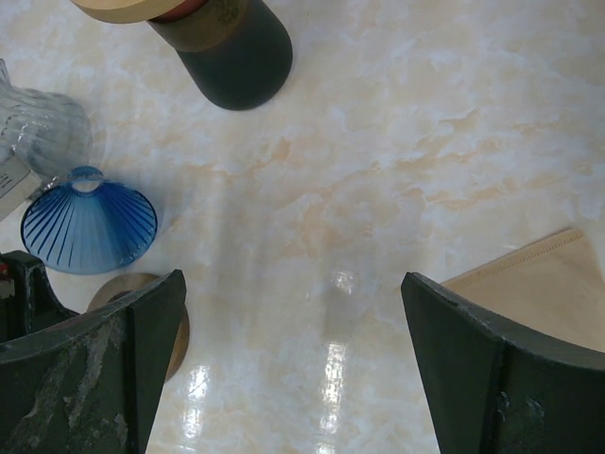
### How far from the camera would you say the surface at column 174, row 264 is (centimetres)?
32

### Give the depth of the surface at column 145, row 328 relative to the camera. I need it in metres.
0.11

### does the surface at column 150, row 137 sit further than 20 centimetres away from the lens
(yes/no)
Yes.

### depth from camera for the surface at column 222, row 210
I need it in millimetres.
314

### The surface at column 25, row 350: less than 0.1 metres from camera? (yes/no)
Yes.

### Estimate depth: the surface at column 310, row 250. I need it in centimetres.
29

